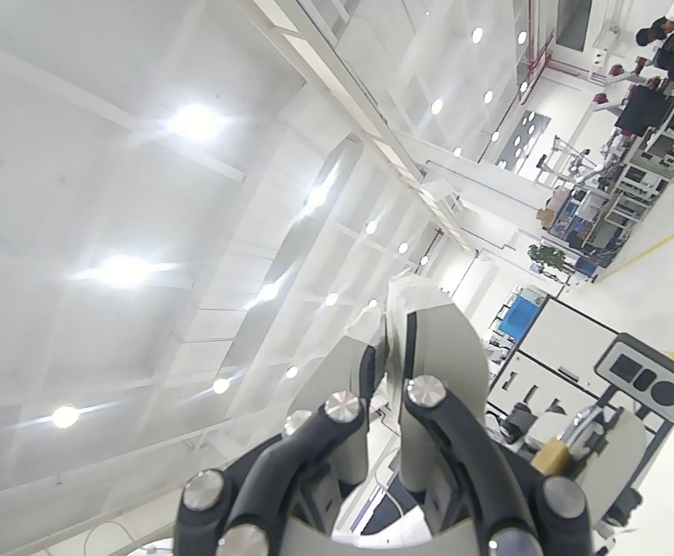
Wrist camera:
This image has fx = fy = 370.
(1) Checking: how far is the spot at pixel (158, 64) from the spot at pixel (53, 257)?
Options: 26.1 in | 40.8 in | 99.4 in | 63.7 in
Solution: 63.7 in
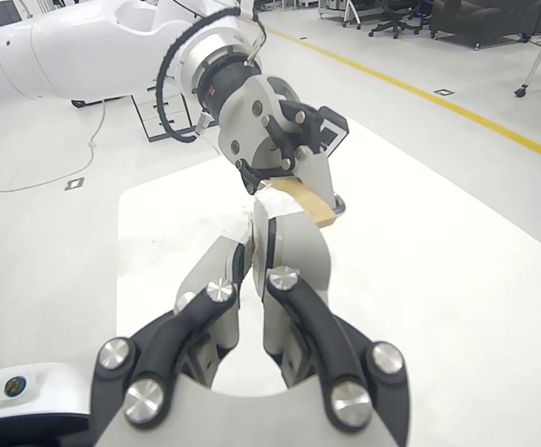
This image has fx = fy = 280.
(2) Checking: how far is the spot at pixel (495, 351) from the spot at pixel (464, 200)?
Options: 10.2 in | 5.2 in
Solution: 10.2 in
